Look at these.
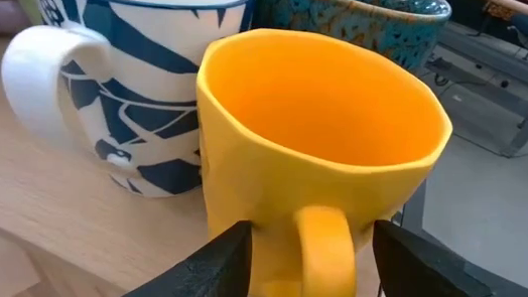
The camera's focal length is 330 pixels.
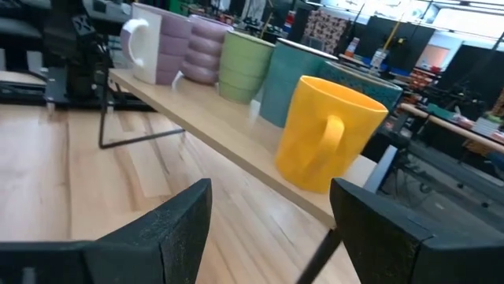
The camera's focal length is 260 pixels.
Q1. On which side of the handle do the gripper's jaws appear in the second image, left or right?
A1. left

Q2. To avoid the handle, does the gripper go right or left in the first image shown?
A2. right

